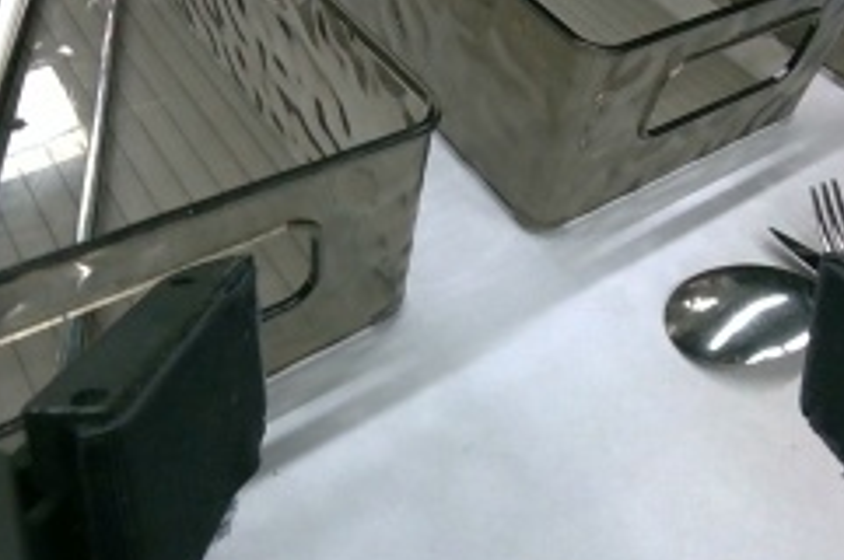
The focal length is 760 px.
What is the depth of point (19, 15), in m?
0.28
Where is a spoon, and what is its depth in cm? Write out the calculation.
Position in the image: (737, 316)
Opposite edges: (740, 267), (740, 362)
Size in pixels = 362 − 267 = 95 px
True size ≈ 3.2 cm
Distance from the camera = focal length × true size ÷ size in pixels = 760 × 3.2 ÷ 95 = 25.6 cm
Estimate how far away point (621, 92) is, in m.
0.22
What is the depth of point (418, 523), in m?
0.19
